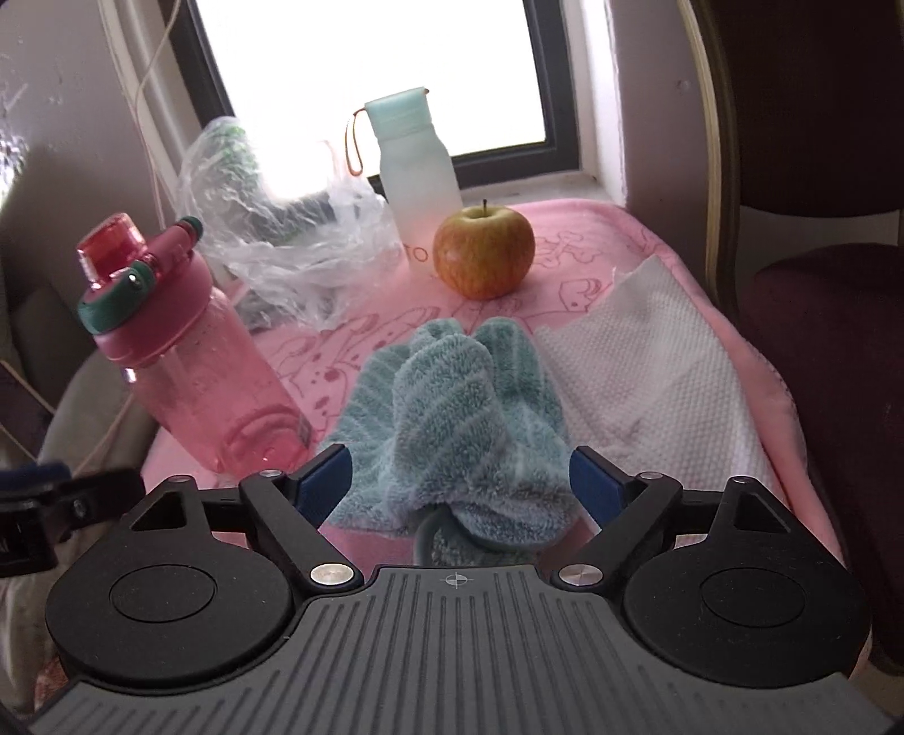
will need to grip the apple seen at (481, 246), how wide is it
=> Around 0.077m.
Which one is closer to the lens, the apple seen at (481, 246) or the pink cloth seen at (585, 241), in this image?
=> The apple.
